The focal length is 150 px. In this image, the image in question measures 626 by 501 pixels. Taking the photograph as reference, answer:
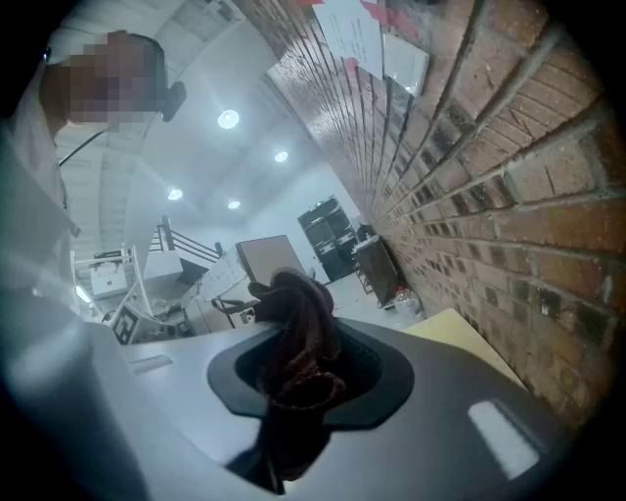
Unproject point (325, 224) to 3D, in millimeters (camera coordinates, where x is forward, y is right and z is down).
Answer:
(5694, 443, -783)

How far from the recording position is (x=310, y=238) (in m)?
5.883

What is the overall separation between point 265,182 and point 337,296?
5230 mm

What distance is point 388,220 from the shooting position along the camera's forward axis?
113.8 cm

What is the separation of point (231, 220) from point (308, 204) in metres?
3.302

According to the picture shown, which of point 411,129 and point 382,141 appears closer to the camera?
point 411,129

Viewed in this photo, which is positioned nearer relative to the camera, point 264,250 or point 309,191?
point 264,250

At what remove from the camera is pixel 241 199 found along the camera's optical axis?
584.8 centimetres

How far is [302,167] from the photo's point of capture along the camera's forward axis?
562.0 centimetres

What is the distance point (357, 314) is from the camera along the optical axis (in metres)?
2.440

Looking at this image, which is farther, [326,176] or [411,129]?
[326,176]

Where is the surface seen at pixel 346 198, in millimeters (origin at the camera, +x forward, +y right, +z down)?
(5319, 1230, -1741)

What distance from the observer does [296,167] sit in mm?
5634

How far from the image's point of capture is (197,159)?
3.454 meters

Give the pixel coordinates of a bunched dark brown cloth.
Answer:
[293,338]

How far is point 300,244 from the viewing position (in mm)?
5761

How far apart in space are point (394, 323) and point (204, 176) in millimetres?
6287

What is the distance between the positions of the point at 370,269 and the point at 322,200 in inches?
163.29
